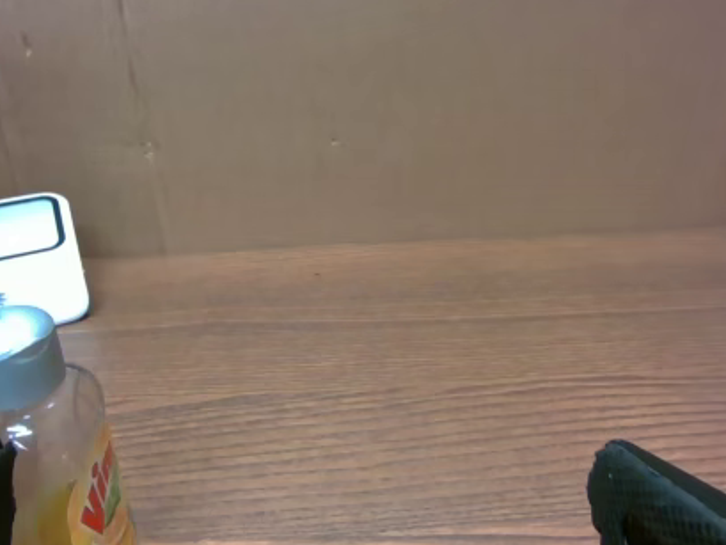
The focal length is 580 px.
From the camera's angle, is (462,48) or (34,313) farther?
(462,48)

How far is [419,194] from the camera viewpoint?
627 mm

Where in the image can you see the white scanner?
(29, 258)

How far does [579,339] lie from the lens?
46.6 centimetres

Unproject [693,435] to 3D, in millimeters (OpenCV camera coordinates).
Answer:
(201, 100, 370)

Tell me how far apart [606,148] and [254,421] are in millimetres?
463

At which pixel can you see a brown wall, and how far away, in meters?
(428, 84), 0.574 meters

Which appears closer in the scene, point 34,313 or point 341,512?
point 34,313

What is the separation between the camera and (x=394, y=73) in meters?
0.57

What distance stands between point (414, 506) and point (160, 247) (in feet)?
1.42

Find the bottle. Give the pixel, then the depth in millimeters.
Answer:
[45, 455], 181 millimeters

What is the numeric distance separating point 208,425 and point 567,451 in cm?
22.6

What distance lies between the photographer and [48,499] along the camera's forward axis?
18.3 centimetres

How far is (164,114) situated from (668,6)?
49.9cm

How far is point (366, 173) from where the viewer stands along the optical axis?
2.006ft

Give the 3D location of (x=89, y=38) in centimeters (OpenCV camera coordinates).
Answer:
(-26.3, -22.6, 52.7)

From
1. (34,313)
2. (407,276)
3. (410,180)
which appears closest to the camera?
(34,313)

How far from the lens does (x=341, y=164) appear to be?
605 mm

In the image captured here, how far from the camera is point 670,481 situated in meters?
0.08

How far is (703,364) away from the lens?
0.44 m
